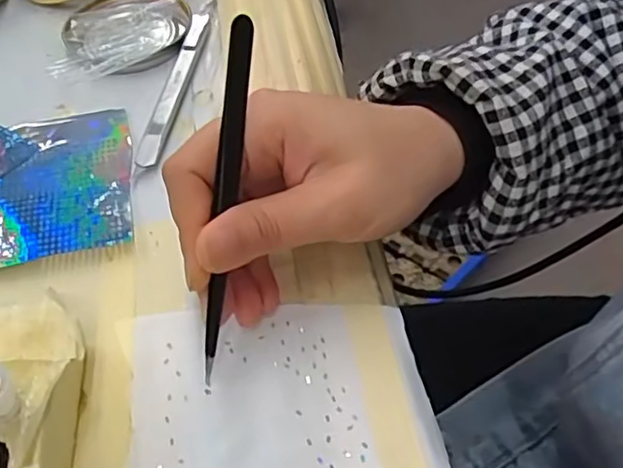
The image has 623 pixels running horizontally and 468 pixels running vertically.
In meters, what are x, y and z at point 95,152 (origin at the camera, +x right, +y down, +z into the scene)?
(-0.112, -0.042, 0.317)

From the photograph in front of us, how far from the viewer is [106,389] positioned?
0.775ft

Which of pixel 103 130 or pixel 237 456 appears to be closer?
pixel 237 456

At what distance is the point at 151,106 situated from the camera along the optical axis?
0.338 m

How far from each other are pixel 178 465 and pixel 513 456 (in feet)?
0.819

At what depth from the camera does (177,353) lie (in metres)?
0.248

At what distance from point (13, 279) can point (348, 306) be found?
0.144 m

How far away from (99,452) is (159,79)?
0.214m

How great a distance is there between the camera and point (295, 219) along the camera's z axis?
9.03 inches

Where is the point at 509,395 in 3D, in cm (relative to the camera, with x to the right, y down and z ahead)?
(12.2, 10.1, 42.5)

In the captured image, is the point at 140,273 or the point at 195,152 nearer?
the point at 195,152

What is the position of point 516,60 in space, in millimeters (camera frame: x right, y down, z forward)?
(86, -74, 284)

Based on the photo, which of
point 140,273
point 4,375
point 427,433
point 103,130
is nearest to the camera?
point 4,375

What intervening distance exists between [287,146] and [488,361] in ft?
1.119

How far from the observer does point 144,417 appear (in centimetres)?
23.0

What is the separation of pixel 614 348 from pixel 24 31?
15.03 inches

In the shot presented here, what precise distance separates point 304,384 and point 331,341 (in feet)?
0.070

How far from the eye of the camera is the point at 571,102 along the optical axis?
293mm

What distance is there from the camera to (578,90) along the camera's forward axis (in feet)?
0.968

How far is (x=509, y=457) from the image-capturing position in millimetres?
402

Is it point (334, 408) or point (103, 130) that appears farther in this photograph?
point (103, 130)

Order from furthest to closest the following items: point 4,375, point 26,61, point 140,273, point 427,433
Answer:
point 26,61
point 140,273
point 427,433
point 4,375

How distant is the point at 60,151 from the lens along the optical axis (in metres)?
0.315
